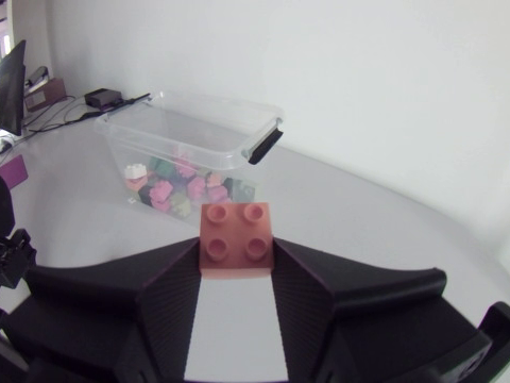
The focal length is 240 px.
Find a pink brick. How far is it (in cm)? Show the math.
Location: (236, 237)
Endpoints: (236, 203), (236, 277)
Size in the image = 277 − 203 = 74 px
Real size ≈ 3.4 cm
Distance from the camera = focal length × real size / size in the image = 240 × 3.4 / 74 = 11.0 cm
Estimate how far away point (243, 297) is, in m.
0.303
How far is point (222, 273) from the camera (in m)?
0.102
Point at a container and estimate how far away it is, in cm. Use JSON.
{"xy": [170, 147], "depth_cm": 28.1}
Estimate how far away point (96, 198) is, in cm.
45.8
